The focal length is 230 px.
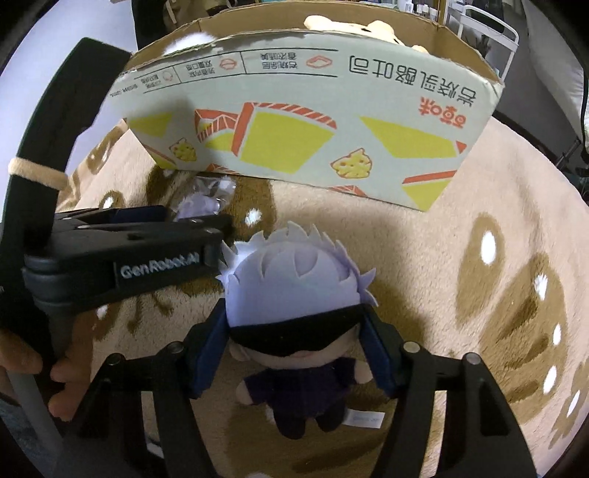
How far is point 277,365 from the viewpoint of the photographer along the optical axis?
0.091 metres

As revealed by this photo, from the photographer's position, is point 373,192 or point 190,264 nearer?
point 190,264

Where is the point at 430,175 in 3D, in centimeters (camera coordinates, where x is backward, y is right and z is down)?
(-11.1, 8.0, -4.0)

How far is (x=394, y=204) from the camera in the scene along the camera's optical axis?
0.150 metres

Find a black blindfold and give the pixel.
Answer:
[296, 333]

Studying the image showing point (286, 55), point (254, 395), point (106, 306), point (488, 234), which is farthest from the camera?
point (106, 306)

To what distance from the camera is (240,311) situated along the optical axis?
9.3 centimetres

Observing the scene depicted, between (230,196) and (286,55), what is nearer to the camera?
(286,55)

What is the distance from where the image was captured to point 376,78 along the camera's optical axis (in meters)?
0.070

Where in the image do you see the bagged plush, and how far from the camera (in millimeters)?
[200,205], 170 millimeters

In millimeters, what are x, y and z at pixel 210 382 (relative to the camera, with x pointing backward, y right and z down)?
(-70, -32, 52)

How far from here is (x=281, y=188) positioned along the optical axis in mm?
165

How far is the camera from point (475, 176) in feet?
0.499

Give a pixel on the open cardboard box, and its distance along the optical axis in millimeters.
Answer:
(305, 117), 103 millimeters

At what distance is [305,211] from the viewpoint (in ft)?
0.513

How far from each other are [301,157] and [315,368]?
0.387ft

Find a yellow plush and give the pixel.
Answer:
(368, 27)

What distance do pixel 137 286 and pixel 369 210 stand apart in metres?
0.143

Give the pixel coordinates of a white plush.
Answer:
(191, 38)

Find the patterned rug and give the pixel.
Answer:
(496, 257)

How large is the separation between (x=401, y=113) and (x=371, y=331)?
0.318 feet

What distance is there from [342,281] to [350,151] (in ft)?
0.234

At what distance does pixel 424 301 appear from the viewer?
125mm
